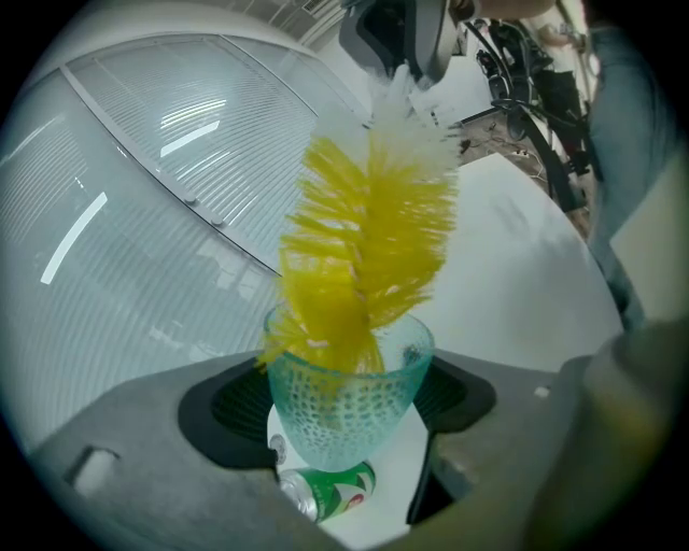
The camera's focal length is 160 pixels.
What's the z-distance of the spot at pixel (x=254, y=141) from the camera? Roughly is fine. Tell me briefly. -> The spot at pixel (x=254, y=141) sits 50 centimetres from the camera.
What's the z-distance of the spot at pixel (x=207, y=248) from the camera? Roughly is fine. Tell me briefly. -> The spot at pixel (x=207, y=248) sits 35 centimetres from the camera.
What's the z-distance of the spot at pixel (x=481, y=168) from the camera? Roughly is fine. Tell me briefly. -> The spot at pixel (x=481, y=168) sits 30 centimetres from the camera.
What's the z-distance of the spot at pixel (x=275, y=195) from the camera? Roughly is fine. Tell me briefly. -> The spot at pixel (x=275, y=195) sits 54 centimetres from the camera.
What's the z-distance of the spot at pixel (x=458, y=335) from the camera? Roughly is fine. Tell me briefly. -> The spot at pixel (x=458, y=335) sits 19 centimetres from the camera.
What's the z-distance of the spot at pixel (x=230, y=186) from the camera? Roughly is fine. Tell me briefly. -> The spot at pixel (x=230, y=186) sits 42 centimetres from the camera.
